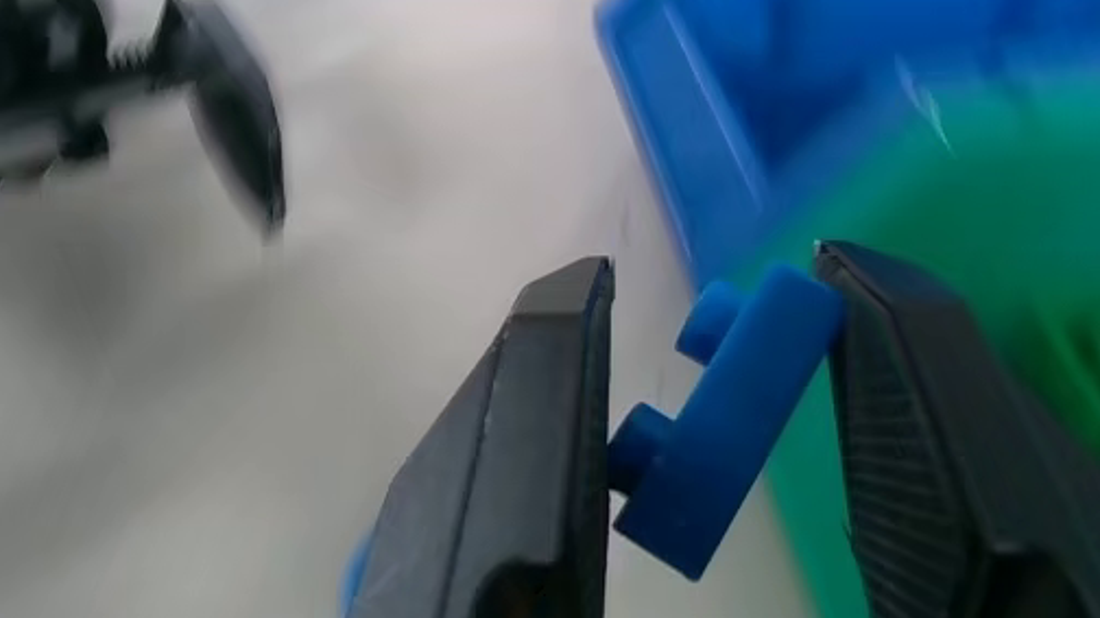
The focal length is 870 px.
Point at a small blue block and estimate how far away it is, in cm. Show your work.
Pixel: (688, 468)
Endpoints: (636, 542), (793, 270)
Span in the image = √((793 − 636)² + (542 − 270)²) = 314 px
Real span ≈ 3.1 cm
Depth = focal length × real span ÷ span in the image = 870 × 3.1 ÷ 314 = 8.6 cm
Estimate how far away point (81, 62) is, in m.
0.199
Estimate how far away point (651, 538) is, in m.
0.083
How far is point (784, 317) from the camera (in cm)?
8.7
